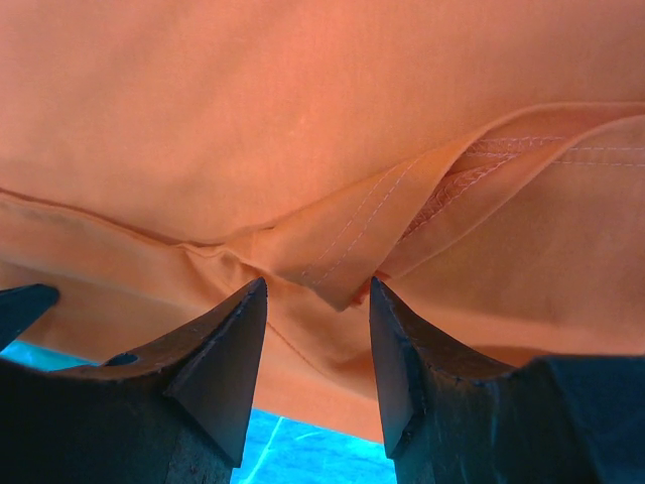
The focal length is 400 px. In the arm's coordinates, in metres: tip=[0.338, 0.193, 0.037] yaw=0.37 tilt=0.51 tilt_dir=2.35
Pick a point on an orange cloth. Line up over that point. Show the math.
Orange cloth: pixel (196, 148)
Spot straight below the gripper: (320, 281)
Gap right in the picture ≈ -0.055 m
Gap up in the picture ≈ 0.046 m
Picture right, in the arm's axes = (cos(yaw), sin(yaw)) = (cos(0.37), sin(0.37)) = (0.932, 0.362)
Picture up, in the arm's axes = (-sin(yaw), cos(yaw)) = (-0.362, 0.932)
Move = gap right × picture right + gap up × picture up = -0.055 × (0.932, 0.362) + 0.046 × (-0.362, 0.932) = (-0.068, 0.023) m
Goal = tip + move = (0.338, 0.193) + (-0.068, 0.023) = (0.270, 0.216) m
Length of the move = √((-0.068)² + 0.023²) = 0.072 m
Lined up to begin with (within 0.02 m)? 0.072 ≥ 0.02, so no
